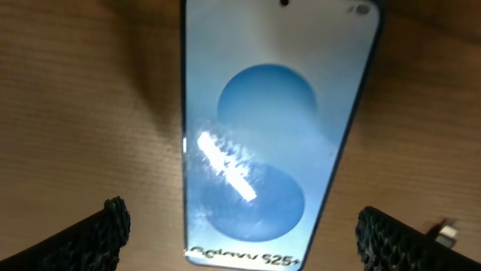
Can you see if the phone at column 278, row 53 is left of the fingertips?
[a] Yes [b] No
[b] No
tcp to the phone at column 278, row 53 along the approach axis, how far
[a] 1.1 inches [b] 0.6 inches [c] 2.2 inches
[a] 1.1 inches
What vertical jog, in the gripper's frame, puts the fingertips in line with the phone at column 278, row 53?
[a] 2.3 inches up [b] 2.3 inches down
[a] 2.3 inches up
